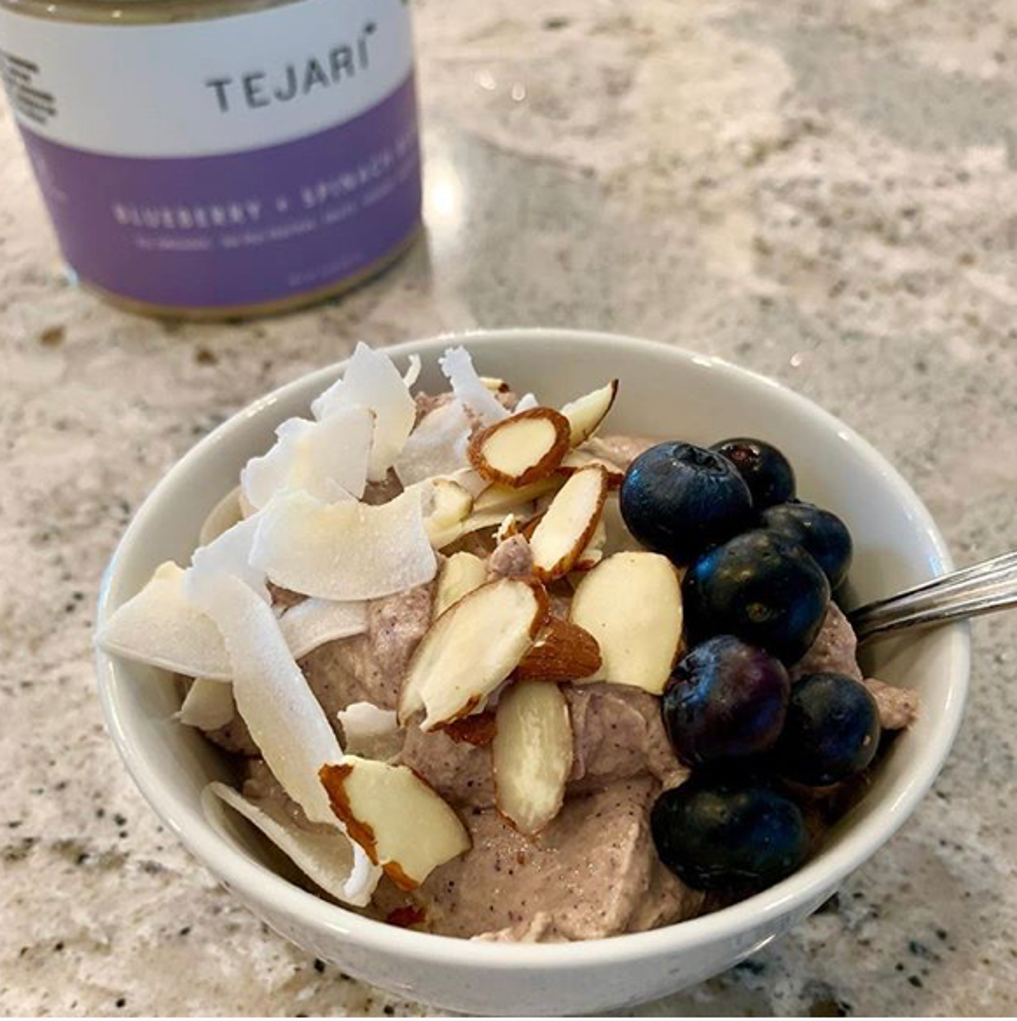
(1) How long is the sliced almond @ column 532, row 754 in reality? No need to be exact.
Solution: 2 centimetres
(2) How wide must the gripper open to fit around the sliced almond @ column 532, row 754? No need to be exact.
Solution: 1 centimetre
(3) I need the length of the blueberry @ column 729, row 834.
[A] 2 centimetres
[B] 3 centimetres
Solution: [A] 2 centimetres
